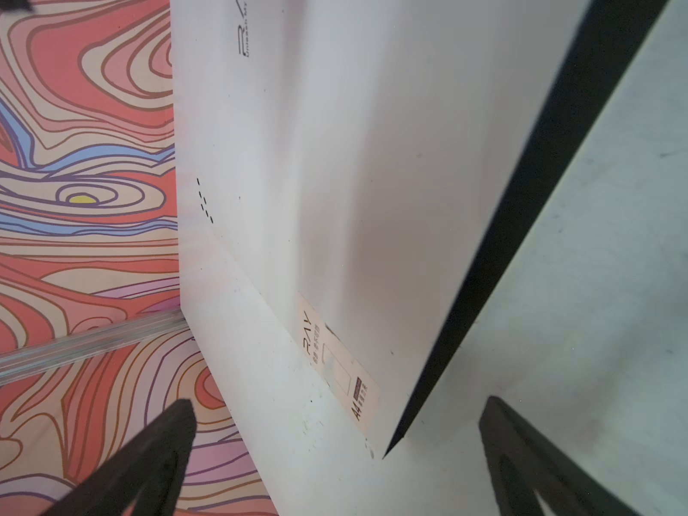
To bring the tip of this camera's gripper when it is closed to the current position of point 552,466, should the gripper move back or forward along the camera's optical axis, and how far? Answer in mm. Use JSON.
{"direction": "back", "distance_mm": 26}

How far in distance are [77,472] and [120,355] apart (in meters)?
0.195

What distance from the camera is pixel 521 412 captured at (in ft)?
0.435

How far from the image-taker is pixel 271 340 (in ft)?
0.994

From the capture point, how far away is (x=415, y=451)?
0.182 m

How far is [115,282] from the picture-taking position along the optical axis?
0.537m

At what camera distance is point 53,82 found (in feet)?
1.187

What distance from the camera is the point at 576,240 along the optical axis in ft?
0.352

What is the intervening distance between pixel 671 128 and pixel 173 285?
2.336 feet

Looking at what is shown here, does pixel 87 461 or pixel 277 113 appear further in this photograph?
pixel 87 461

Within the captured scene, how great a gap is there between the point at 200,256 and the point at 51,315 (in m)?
0.316

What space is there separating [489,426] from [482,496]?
0.313 ft

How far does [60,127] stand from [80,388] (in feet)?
1.335

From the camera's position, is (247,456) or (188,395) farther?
(188,395)

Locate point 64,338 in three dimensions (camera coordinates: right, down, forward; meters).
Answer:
(-0.527, 0.141, 0.523)

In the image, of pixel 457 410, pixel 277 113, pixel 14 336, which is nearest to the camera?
pixel 457 410

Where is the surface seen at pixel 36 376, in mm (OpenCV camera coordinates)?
(-543, 195, 488)

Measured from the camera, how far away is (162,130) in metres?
0.463

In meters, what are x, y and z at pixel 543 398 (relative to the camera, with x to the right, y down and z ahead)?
(0.083, 0.055, 0.125)

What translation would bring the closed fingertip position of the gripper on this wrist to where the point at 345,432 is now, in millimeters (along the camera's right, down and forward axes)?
(6, 81, 139)

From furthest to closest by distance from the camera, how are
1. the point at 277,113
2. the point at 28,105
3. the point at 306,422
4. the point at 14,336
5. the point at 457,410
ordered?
the point at 14,336
the point at 28,105
the point at 306,422
the point at 277,113
the point at 457,410

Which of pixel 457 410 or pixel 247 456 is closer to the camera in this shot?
pixel 457 410

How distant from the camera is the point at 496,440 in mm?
89

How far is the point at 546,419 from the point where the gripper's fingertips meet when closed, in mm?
96

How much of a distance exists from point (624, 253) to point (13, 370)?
2.553ft

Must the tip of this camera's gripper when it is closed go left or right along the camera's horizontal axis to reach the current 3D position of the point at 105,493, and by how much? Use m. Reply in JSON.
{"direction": "left", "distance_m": 0.045}

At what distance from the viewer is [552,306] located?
0.382 feet
